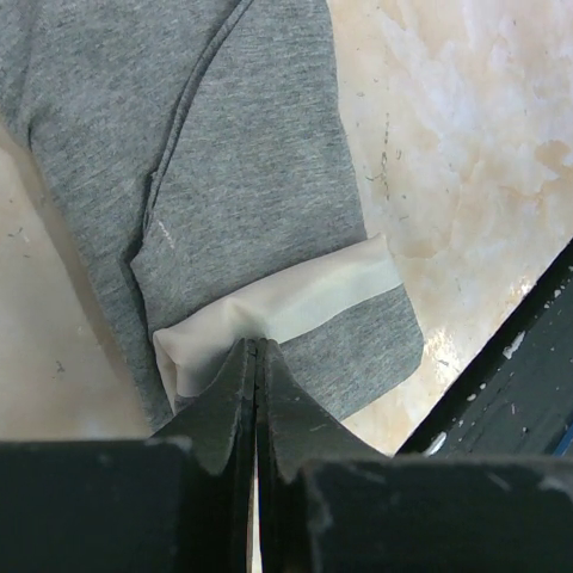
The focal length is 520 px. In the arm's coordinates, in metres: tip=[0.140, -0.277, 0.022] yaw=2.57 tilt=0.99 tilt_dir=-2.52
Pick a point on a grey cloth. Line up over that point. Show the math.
Grey cloth: pixel (164, 98)
Going straight down, the gripper lands at: (233, 349)
Offset right in the image ≈ -0.027 m
Offset up in the image ≈ 0.071 m
Image right, in the arm's axes = (cos(yaw), sin(yaw)) = (cos(2.57), sin(2.57)) = (-0.841, 0.541)
Image up, in the arm's axes = (-sin(yaw), cos(yaw)) = (-0.541, -0.841)
Move = offset right × image right + offset up × image up = -0.027 × (-0.841, 0.541) + 0.071 × (-0.541, -0.841) = (-0.016, -0.074) m
Target = tip + move = (0.140, -0.277) + (-0.016, -0.074) = (0.124, -0.351) m
Distance to move = √((-0.016)² + (-0.074)²) = 0.076 m
Already lined up (within 0.02 m)? 0.076 ≥ 0.02, so no
